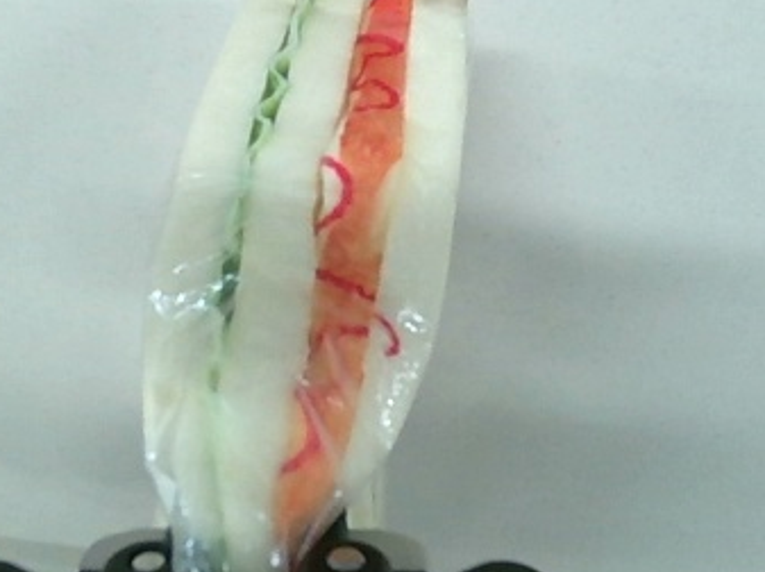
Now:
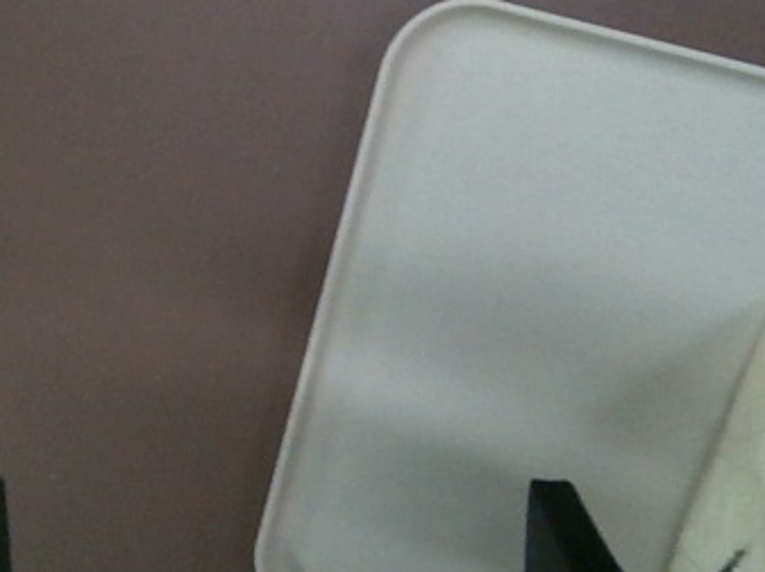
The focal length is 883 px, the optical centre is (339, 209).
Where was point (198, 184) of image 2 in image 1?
out of view
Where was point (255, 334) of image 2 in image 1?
out of view
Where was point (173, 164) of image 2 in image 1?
out of view
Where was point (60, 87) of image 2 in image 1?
out of view
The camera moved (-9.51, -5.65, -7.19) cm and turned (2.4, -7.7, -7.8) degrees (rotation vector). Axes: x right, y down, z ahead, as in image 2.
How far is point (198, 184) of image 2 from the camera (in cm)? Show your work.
Same point in image 1: out of view, so can't triangulate
Depth ≈ 35.7 cm
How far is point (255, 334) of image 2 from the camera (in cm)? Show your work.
Same point in image 1: out of view, so can't triangulate
Depth ≈ 36.2 cm
